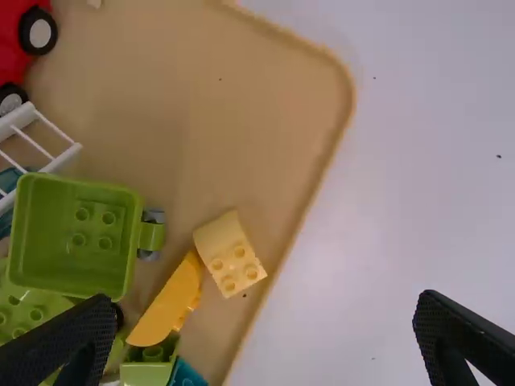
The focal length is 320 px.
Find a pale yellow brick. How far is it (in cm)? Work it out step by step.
Pixel: (229, 253)
Opposite edges: (211, 222), (245, 288)
Apparent span = sqrt((245 - 211)**2 + (288 - 222)**2) = 74 px
True span ~ 4.9 cm
Depth = focal length * true span / apparent span = 320 * 4.9 / 74 = 21.2 cm
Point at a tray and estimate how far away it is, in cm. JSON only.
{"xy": [194, 105], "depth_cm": 21.3}
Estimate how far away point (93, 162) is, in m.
0.214
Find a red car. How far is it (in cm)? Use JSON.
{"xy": [16, 41], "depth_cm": 18.3}
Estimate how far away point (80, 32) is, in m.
0.205
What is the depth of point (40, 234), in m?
0.182
